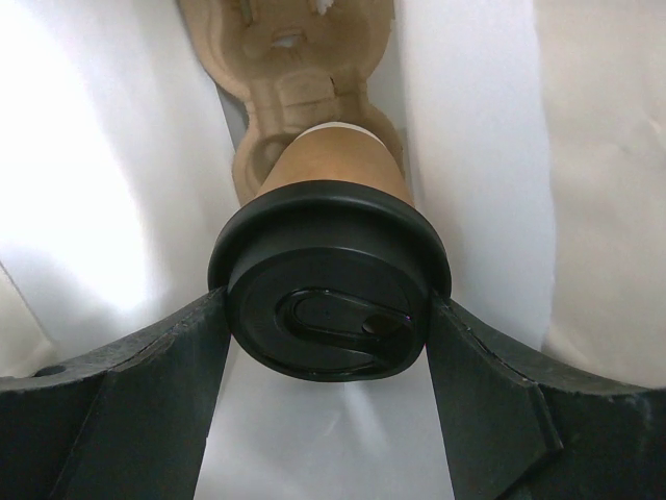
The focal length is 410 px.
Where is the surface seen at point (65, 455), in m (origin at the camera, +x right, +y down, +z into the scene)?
(-0.042, 0.032, 0.062)

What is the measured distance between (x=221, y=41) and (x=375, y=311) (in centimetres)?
16.5

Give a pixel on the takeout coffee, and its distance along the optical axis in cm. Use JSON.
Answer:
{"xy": [331, 250], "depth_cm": 12.0}

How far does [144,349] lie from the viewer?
0.294ft

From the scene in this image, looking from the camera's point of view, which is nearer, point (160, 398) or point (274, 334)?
point (160, 398)

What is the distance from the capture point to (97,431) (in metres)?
0.068

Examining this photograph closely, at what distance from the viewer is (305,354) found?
0.152 meters

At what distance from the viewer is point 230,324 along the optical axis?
0.467 ft

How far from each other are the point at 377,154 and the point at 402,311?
0.077 meters

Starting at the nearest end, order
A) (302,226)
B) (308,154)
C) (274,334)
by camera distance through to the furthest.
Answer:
(302,226) < (274,334) < (308,154)

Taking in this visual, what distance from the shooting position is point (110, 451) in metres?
0.072

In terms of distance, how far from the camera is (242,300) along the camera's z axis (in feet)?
0.443

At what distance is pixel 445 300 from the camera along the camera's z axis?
13.1 cm

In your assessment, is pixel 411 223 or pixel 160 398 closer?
pixel 160 398

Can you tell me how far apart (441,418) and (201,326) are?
0.075m

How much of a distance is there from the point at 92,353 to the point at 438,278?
10.3 centimetres

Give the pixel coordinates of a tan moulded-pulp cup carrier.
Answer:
[286, 73]

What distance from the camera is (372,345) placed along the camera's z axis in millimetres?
147

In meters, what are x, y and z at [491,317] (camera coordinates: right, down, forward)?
(0.070, 0.032, 0.190)
